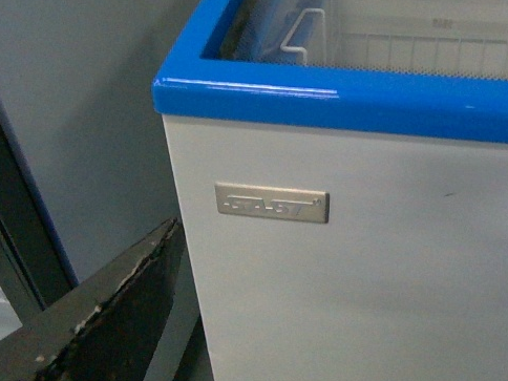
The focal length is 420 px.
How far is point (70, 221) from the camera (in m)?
0.436
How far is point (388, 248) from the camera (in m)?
0.273
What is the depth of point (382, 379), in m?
0.340
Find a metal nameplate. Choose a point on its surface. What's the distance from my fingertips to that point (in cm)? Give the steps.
Where the fingertips would meet: pixel (349, 236), depth ≈ 10.2 cm
Metal nameplate: pixel (270, 203), depth ≈ 26.9 cm
Ahead = object depth − fingertip depth = 26.9 − 10.2 = 16.7 cm
Right of the fingertips ≈ -3.6 cm
Down from the fingertips ≈ 1.4 cm
Straight-line distance = √(ahead² + right² + down²) = √(16.7² + (-3.6)² + 1.4²) = 17.1 cm
